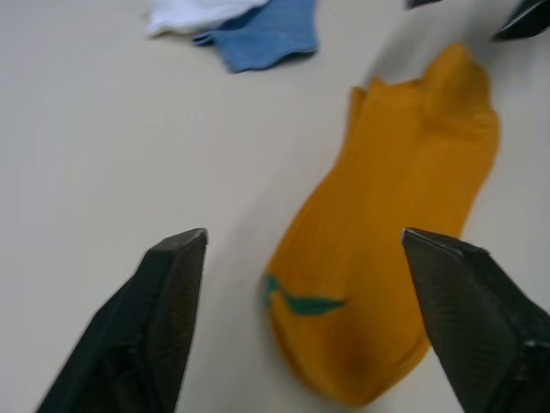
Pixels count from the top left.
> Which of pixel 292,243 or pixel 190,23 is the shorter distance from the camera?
Pixel 292,243.
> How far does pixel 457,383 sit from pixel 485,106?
About 213mm.
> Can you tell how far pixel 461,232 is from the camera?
It's about 179mm away.
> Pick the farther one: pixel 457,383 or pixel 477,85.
Pixel 477,85, I'd say.
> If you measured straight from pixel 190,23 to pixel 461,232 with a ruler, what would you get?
Straight line: 264mm.
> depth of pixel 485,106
It's roughly 227mm from the lens.
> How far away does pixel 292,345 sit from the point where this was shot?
About 135mm from the camera.
